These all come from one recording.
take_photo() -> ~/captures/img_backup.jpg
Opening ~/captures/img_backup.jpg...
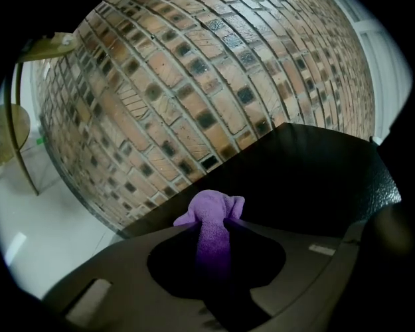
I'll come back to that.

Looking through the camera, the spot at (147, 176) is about 307 millimetres away.
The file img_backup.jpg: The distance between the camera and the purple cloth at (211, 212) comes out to 100 millimetres.
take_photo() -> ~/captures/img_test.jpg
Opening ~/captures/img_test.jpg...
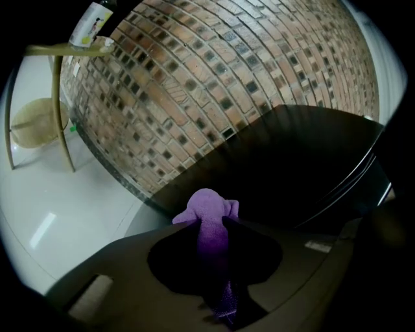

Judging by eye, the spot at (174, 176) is 542 millimetres from the camera.
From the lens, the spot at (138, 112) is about 358 millimetres away.
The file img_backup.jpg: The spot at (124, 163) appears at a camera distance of 284 millimetres.
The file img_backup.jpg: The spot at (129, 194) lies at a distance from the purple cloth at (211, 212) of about 409 millimetres.
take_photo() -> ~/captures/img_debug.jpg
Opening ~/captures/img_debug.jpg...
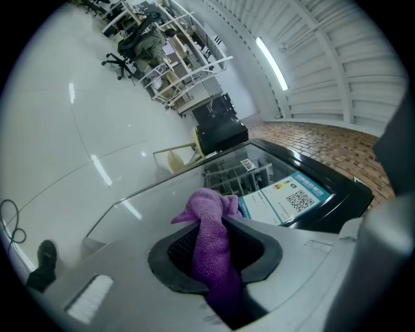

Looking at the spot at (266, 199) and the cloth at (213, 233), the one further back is the spot at (266, 199).
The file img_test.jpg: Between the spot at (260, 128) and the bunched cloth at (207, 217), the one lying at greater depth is the spot at (260, 128).
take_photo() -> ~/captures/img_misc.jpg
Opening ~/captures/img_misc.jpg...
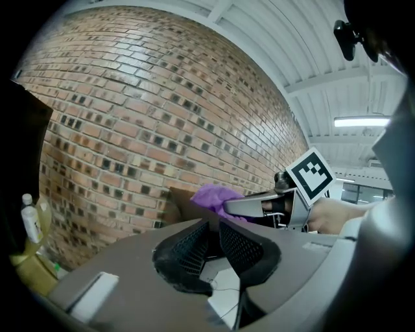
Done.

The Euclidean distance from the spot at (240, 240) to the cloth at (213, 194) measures 123 millimetres.
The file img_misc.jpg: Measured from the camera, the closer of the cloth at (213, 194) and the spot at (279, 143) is the cloth at (213, 194).
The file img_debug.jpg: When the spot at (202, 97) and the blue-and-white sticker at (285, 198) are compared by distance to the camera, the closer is the blue-and-white sticker at (285, 198).
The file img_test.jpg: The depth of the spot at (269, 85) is 280 millimetres.
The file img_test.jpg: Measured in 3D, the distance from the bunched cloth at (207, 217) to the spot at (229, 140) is 350 millimetres.
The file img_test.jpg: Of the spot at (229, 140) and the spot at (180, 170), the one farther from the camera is the spot at (180, 170).
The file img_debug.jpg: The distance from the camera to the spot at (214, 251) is 79 millimetres.
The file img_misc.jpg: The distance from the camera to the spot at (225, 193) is 194 millimetres.
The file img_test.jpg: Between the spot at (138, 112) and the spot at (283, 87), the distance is 639 millimetres.
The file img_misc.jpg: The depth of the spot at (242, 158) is 679 millimetres.
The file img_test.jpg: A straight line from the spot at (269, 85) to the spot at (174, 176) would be 631 millimetres long.
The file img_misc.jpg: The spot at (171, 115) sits 437 millimetres from the camera.
